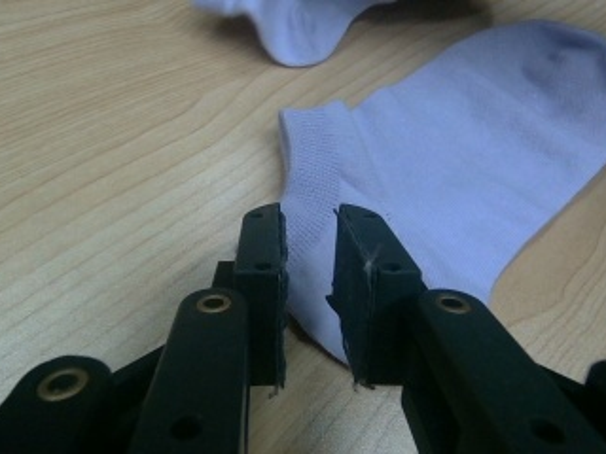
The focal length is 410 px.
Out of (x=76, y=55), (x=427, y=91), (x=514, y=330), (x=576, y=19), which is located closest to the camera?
(x=514, y=330)

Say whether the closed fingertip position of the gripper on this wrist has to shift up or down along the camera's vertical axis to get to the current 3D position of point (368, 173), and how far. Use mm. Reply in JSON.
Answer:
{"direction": "up", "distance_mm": 26}

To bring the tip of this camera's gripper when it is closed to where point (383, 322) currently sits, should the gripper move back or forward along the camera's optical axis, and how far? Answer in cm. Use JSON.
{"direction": "back", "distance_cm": 4.2}

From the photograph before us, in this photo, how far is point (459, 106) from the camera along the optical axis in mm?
183

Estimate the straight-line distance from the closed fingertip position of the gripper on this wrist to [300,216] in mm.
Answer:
14

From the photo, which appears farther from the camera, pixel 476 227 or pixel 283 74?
pixel 283 74

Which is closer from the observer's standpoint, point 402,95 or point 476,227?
point 476,227

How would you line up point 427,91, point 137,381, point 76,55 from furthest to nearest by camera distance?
point 427,91
point 76,55
point 137,381

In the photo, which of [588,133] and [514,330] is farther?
[588,133]

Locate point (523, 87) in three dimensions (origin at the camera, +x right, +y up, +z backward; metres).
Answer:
(0.099, 0.063, -0.193)

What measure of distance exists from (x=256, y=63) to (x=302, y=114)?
0.048 metres

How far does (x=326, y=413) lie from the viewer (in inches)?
4.31

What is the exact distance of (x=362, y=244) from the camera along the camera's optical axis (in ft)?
0.258

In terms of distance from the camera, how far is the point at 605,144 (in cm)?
18.5

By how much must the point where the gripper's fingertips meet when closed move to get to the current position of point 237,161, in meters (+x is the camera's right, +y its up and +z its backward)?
(-0.024, 0.031, -0.033)

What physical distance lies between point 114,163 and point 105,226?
2.5 centimetres

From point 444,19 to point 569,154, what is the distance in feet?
0.323

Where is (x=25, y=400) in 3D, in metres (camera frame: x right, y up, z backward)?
(-0.035, -0.022, -0.049)

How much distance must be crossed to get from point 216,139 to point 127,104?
37 millimetres

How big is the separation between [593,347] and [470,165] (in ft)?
0.243

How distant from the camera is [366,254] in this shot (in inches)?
2.98

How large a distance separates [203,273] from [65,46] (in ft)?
0.385

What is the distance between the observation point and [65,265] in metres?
0.115

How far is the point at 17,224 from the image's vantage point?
11.8 centimetres

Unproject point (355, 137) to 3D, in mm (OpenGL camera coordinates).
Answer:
(19, 33, -152)

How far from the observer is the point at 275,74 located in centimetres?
17.6

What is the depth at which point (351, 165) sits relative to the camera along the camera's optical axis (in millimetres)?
139
